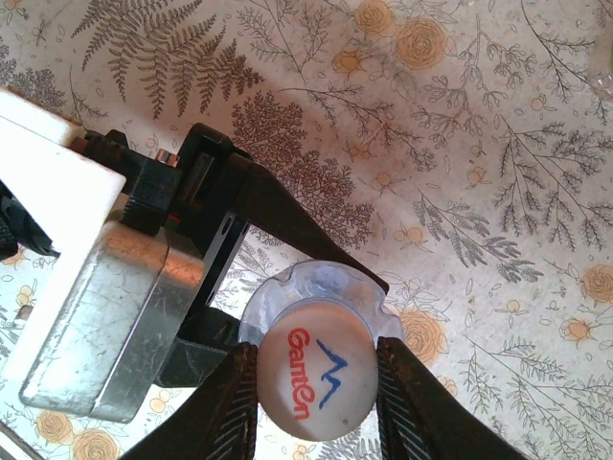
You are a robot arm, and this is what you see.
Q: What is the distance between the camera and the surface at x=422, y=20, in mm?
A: approximately 275 mm
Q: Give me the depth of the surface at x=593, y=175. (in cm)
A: approximately 26.7 cm
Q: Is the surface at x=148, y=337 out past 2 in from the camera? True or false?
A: true
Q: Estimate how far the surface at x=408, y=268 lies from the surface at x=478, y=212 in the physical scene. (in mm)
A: approximately 66 mm
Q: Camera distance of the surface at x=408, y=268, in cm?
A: approximately 27.7 cm
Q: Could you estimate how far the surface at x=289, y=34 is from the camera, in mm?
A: approximately 282 mm
